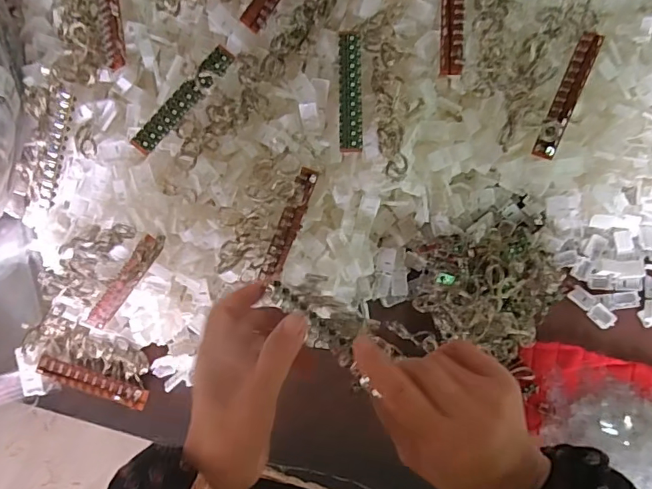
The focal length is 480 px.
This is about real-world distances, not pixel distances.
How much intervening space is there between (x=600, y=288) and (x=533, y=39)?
298 mm

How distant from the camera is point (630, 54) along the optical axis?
1.589 ft

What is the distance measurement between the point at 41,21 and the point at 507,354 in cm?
63.6

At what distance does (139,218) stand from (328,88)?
228mm

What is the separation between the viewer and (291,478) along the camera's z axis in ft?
1.711

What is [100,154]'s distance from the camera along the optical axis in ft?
1.567

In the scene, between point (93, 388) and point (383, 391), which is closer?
point (383, 391)

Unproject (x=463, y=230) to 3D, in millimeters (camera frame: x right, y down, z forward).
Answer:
(157, -16, 545)

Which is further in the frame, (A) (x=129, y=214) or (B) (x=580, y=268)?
(B) (x=580, y=268)

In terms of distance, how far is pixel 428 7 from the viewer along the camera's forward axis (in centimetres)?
47.1

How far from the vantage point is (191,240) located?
0.481 metres

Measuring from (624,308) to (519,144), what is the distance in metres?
0.231

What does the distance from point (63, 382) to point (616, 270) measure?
645 millimetres

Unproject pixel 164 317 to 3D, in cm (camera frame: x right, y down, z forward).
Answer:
(-16.9, 7.6, 50.0)

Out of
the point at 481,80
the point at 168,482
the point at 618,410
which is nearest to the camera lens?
the point at 168,482

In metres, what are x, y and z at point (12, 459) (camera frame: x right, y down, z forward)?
(-0.791, 0.542, 1.203)

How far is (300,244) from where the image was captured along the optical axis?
50.7 cm

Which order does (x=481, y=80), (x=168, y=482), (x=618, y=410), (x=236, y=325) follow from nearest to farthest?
(x=168, y=482) < (x=236, y=325) < (x=481, y=80) < (x=618, y=410)

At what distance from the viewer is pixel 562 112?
48.0cm

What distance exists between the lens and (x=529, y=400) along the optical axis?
1.726 feet

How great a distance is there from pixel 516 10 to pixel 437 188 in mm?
190

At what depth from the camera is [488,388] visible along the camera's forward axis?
284 mm

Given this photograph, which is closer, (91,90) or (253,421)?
(253,421)
